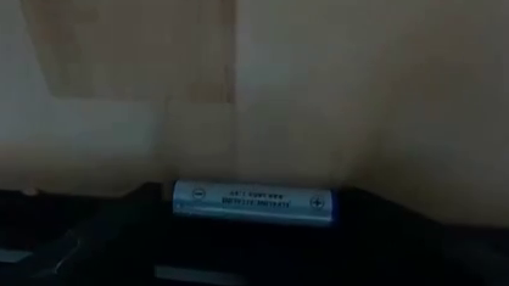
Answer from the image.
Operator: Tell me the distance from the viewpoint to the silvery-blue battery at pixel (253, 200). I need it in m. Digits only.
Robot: 0.093
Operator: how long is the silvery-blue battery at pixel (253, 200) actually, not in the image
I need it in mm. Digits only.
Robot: 39
